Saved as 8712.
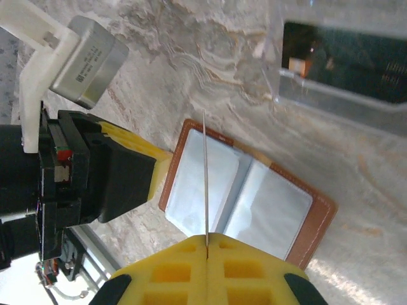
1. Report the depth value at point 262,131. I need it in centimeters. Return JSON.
{"result_cm": 20.2}
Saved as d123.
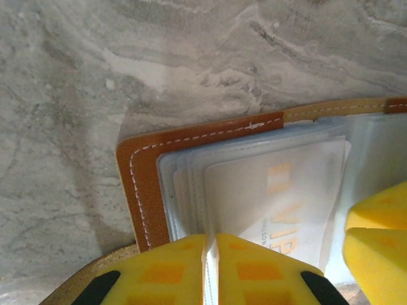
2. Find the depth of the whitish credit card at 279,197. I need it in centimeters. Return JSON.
{"result_cm": 9.2}
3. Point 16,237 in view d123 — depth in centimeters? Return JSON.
{"result_cm": 7.7}
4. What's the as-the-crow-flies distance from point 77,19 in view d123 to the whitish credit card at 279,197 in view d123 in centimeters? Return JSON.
{"result_cm": 8.3}
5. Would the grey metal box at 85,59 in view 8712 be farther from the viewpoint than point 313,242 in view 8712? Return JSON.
{"result": false}
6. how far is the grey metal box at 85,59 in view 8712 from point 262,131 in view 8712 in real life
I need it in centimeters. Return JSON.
{"result_cm": 13.6}
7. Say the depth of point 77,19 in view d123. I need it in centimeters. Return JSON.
{"result_cm": 6.0}
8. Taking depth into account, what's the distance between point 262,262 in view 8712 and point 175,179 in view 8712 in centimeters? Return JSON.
{"result_cm": 18.8}
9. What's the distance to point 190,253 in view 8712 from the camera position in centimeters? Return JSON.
{"result_cm": 7.5}
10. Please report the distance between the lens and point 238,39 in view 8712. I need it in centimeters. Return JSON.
{"result_cm": 21.1}
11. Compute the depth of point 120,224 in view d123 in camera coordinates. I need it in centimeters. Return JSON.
{"result_cm": 8.7}
